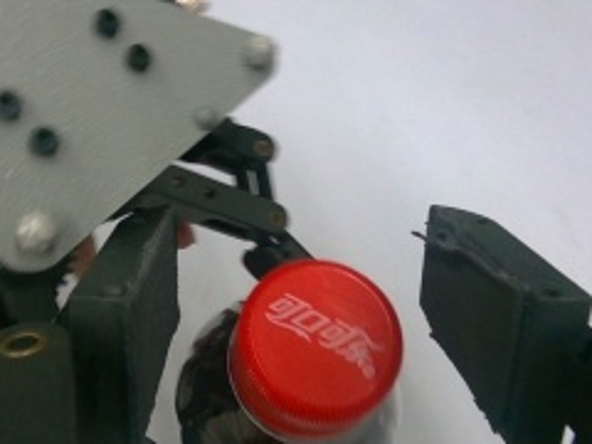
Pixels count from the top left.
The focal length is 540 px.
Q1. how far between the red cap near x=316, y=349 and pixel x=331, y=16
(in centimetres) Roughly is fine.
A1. 36

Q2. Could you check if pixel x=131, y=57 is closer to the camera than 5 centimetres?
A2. No.

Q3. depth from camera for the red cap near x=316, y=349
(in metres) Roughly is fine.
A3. 0.08

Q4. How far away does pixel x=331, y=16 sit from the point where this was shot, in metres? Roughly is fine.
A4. 0.40

